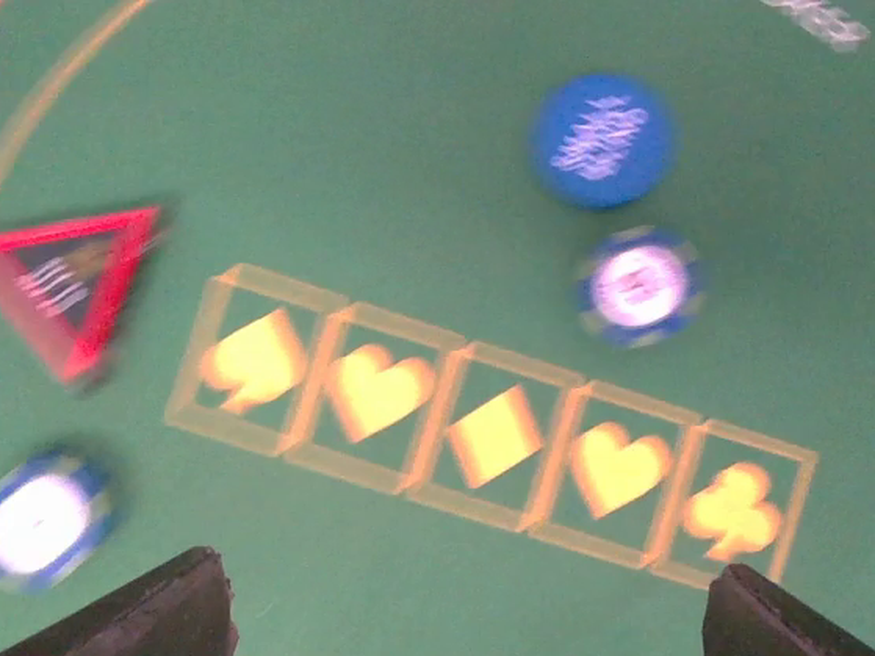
Given the gripper's current pointing direction, how far ahead of the fingertips is the blue chip at 606,126? -> 16.6 centimetres along the approach axis.
In the left-right direction, how far is the blue chip at 606,126 from the fingers? -> 4.6 centimetres to the right, roughly.
What up/down adjustment of the end effector, in its own frame, centers it on the blue chip at 606,126? -> That's 5.7 centimetres up, gripper frame.
